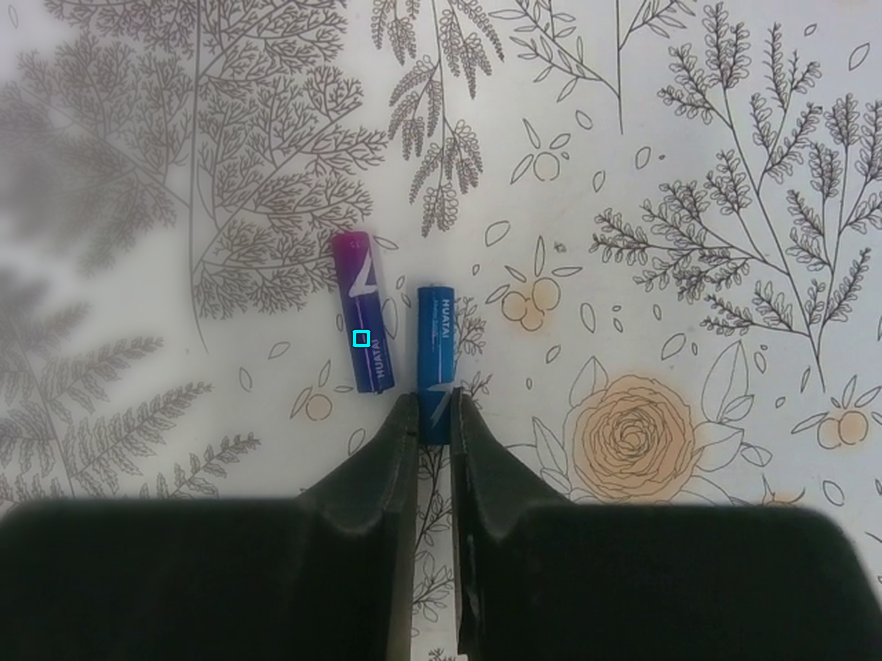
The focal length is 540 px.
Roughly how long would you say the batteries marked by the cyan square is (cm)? 4.3 cm
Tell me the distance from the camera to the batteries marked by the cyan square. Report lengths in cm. 14.4 cm
